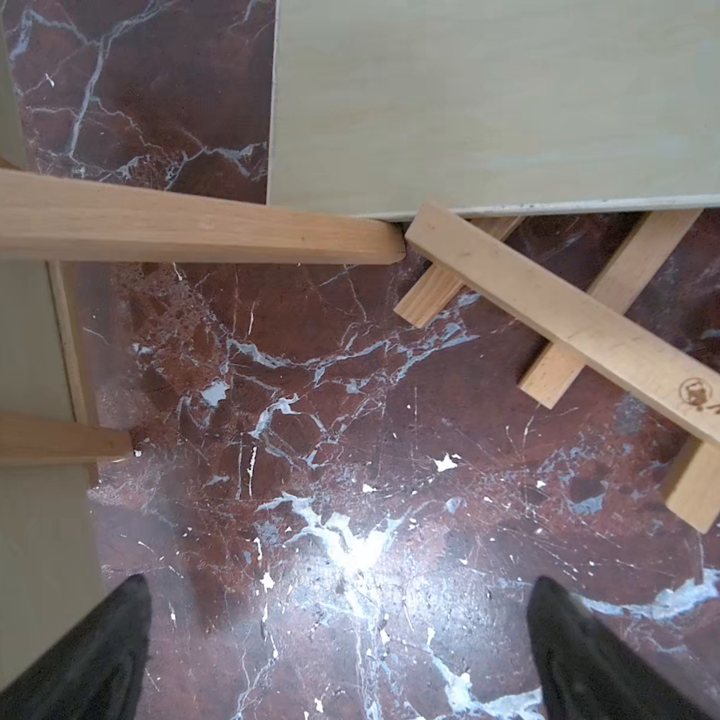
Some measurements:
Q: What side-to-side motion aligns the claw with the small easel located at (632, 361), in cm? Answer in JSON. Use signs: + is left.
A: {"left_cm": -12.2}
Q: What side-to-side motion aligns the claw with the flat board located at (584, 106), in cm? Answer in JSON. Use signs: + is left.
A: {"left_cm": -11.3}
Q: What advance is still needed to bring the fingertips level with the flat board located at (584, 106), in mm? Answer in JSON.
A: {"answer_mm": 155}
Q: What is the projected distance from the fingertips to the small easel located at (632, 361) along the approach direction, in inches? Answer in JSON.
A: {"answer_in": 3.5}
